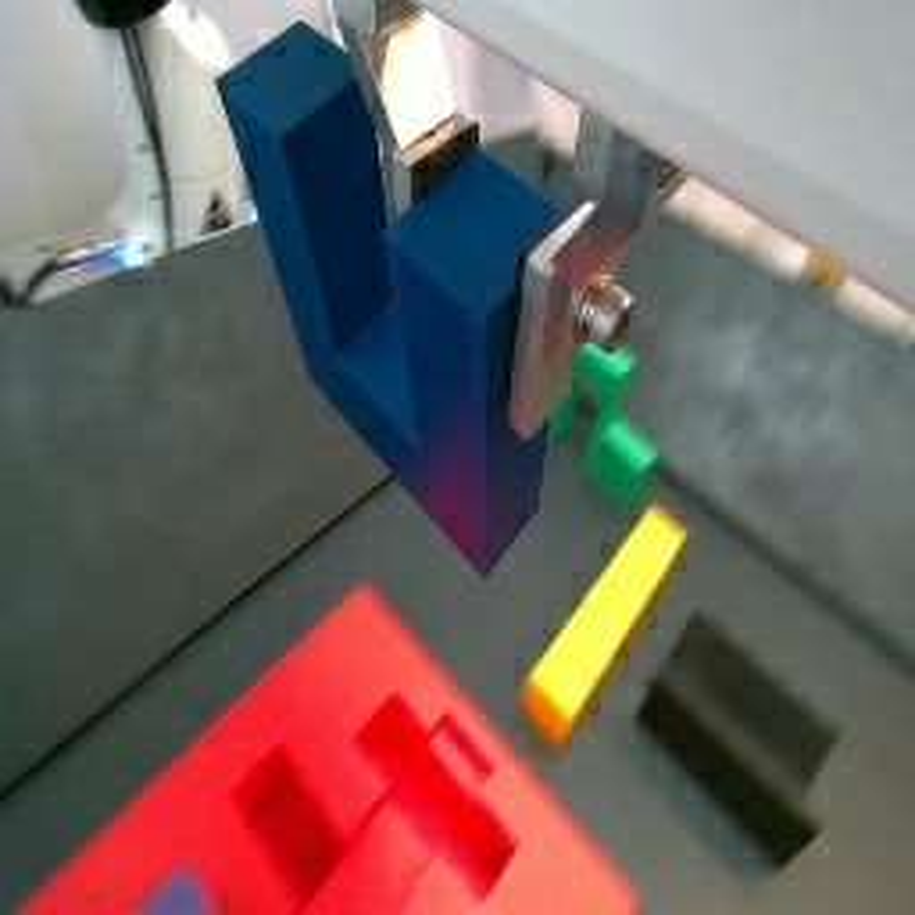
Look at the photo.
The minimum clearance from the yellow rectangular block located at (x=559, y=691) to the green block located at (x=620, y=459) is 3.4cm.
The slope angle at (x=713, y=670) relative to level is 49 degrees.
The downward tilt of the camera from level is 41 degrees.
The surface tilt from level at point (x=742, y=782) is 89 degrees.
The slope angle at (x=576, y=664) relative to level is 1 degree.
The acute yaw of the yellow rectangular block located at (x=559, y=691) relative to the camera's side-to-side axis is 49 degrees.
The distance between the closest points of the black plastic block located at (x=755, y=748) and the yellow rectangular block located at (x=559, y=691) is 2.8cm.
